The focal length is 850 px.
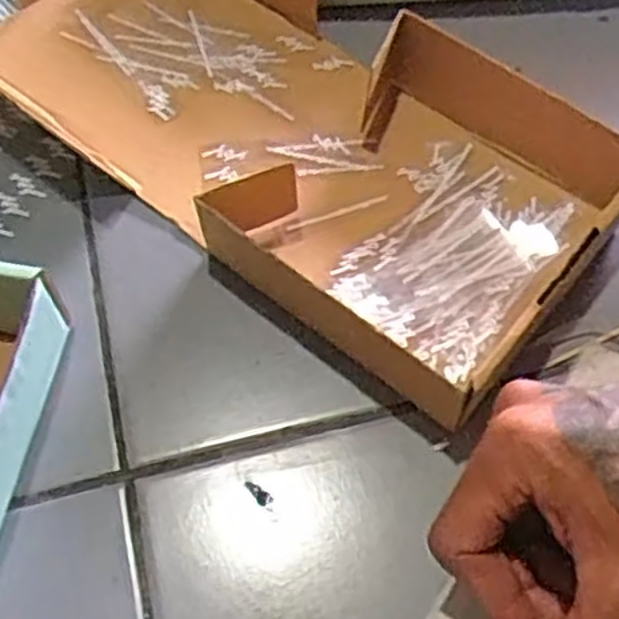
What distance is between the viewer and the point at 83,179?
1.524 feet

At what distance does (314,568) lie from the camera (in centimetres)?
37.2

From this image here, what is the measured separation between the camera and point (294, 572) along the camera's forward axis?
14.62 inches

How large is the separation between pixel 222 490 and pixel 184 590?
44 millimetres

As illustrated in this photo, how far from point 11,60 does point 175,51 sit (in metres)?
0.10

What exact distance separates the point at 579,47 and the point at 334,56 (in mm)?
147

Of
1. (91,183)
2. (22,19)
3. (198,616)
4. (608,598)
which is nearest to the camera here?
(608,598)

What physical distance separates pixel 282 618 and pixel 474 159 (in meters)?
0.26

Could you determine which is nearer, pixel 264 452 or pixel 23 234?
pixel 264 452

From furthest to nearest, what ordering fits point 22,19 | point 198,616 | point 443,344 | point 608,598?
point 22,19
point 443,344
point 198,616
point 608,598

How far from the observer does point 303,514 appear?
1.248ft

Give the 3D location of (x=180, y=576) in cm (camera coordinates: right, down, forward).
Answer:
(-5.5, 11.4, 36.8)

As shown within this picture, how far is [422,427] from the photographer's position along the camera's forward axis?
0.40 meters

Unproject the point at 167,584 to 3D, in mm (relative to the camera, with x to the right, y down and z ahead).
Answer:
(-60, 117, 367)

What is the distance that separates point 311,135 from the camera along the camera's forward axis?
0.47 m

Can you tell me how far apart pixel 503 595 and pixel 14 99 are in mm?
374

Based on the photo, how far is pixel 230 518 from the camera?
0.38 metres

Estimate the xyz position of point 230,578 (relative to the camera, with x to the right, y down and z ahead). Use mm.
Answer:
(-34, 115, 369)

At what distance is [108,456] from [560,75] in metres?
0.33

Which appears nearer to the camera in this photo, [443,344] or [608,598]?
[608,598]

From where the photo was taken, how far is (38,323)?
1.240 ft

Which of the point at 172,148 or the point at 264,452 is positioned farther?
the point at 172,148

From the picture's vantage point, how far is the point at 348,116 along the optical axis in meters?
0.48
